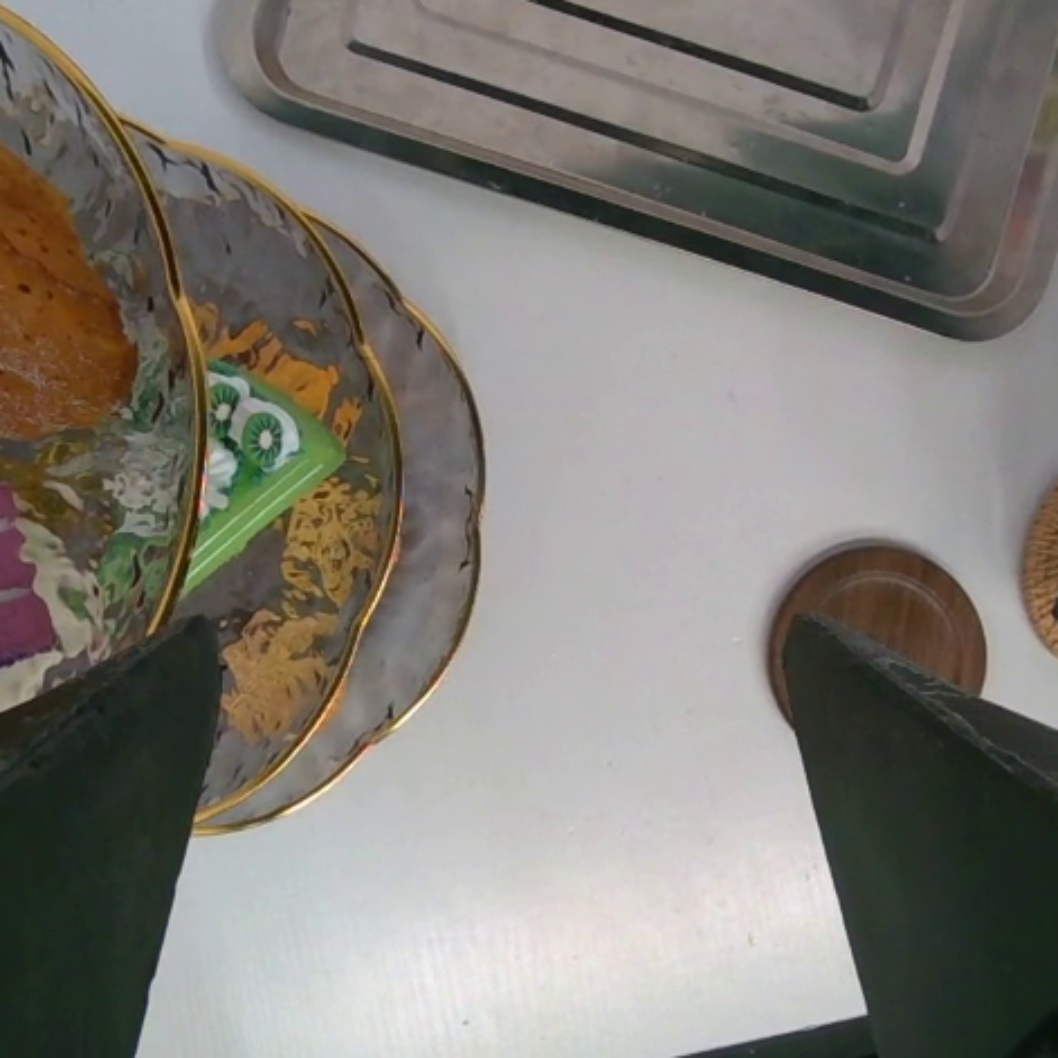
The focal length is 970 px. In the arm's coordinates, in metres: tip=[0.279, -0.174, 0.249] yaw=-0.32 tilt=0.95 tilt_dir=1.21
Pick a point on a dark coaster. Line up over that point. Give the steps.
Dark coaster: at (874, 587)
Going straight down, the gripper lands at: (476, 605)
Gap right in the image ≈ 0.162 m
Gap up in the image ≈ 0.006 m
Image right, in the arm's axes = (cos(yaw), sin(yaw)) = (cos(-0.32), sin(-0.32)) = (0.949, -0.315)
Image up, in the arm's axes = (-sin(yaw), cos(yaw)) = (0.315, 0.949)
Move = gap right × image right + gap up × image up = 0.162 × (0.949, -0.315) + 0.006 × (0.315, 0.949) = (0.156, -0.045) m
New position = tip + move = (0.279, -0.174) + (0.156, -0.045) = (0.435, -0.219) m
Distance to move = √(0.156² + (-0.045)²) = 0.162 m
Lined up before moving (within 0.02 m)? 0.162 ≥ 0.02, so no
